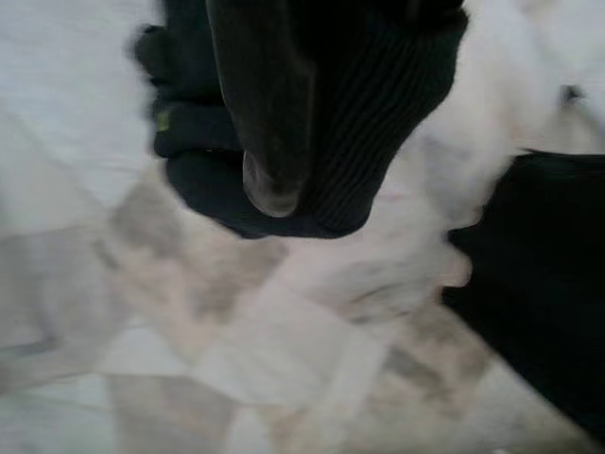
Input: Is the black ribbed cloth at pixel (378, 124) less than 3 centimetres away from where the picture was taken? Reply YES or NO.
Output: NO
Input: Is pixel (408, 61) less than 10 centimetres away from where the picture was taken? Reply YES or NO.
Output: YES
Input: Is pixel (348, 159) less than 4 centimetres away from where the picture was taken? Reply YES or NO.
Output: NO
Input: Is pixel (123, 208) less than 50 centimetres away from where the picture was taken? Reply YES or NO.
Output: NO
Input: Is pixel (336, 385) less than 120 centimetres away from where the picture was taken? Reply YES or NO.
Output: YES
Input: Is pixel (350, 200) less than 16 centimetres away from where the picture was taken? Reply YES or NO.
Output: YES
